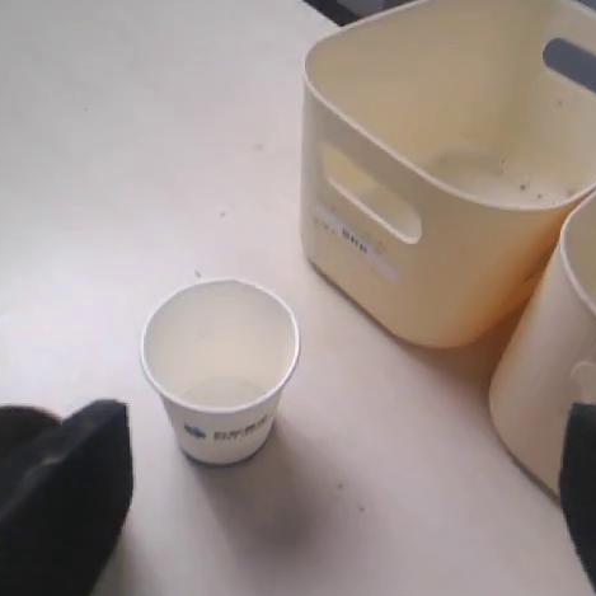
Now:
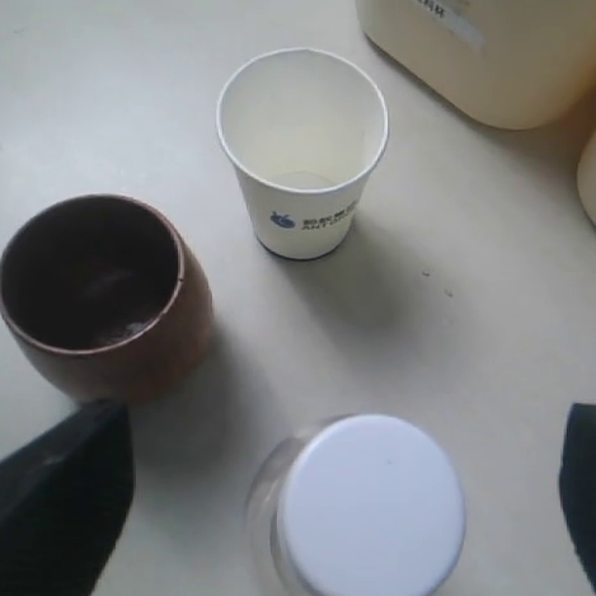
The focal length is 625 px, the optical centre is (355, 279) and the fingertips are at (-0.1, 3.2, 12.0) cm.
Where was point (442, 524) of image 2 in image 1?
out of view
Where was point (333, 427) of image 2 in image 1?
out of view
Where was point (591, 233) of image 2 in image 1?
[501, 450]
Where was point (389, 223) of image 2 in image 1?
[309, 430]
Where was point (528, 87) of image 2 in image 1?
[438, 315]
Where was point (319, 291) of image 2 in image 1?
[231, 500]
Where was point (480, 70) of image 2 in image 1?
[398, 298]
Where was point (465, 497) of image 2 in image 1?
out of view
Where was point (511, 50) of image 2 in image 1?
[421, 286]
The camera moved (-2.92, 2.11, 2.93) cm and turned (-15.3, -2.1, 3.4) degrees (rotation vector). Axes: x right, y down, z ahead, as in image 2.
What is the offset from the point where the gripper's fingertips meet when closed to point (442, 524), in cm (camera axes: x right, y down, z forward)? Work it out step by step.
Match in image 1: out of view, so can't triangulate
Depth by eye ≈ 13.0 cm
Right of the camera = (x - centre x) * depth / focal length = (442 - 355) * 13.0 / 625 = 1.8 cm
Down from the camera = (y - centre y) * depth / focal length = (524 - 279) * 13.0 / 625 = 5.1 cm
From the fingertips = (right, down, depth) - fingertips = (1.8, 5.1, 13.0) - (-0.1, 3.2, 12.0) = (1.9, 1.9, 1.0) cm
Would the fingertips close on that exact spot? no
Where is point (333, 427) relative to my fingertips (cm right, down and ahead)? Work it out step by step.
Match in image 1: out of view, so can't triangulate
Depth by eye ≈ 13.8 cm
Right of the camera = (x - centre x) * depth / focal length = (333 - 355) * 13.8 / 625 = -0.5 cm
Down from the camera = (y - centre y) * depth / focal length = (427 - 279) * 13.8 / 625 = 3.3 cm
From the fingertips = (right, down, depth) - fingertips = (-0.5, 3.3, 13.8) - (-0.1, 3.2, 12.0) = (-0.4, 0.1, 1.8) cm
Would the fingertips close on that exact spot? no
